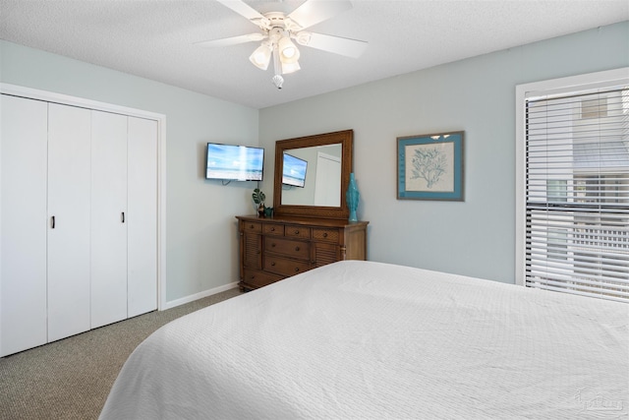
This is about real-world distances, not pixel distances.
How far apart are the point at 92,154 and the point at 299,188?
7.01 feet

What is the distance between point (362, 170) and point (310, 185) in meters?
0.72

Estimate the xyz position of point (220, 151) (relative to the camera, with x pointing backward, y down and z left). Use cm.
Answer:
(-376, -71, 114)

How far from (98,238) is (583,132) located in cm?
416

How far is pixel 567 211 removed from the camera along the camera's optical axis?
2332mm

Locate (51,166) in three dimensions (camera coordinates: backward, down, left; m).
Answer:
(-2.63, -0.37, 2.23)

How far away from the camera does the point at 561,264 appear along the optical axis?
236 cm

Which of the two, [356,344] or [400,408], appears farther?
[356,344]

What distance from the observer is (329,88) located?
137 inches

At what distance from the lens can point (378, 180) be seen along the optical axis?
128 inches

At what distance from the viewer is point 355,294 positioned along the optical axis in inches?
62.4

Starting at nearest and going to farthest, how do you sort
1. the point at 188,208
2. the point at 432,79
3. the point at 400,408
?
the point at 400,408 → the point at 432,79 → the point at 188,208

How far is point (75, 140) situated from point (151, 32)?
1.26 metres

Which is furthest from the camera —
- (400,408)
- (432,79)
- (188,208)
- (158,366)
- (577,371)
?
(188,208)

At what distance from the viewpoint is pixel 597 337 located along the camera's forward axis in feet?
3.60

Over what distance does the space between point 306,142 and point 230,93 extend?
106 cm

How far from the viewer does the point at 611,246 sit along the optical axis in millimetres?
2178

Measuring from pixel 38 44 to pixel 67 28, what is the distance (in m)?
0.50

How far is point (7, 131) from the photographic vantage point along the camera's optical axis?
2.40 metres

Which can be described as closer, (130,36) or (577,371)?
(577,371)

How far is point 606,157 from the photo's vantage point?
2.18 metres

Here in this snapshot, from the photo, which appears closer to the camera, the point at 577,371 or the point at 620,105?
the point at 577,371

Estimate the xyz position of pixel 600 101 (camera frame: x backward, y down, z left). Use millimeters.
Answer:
(-2207, -772, -2045)
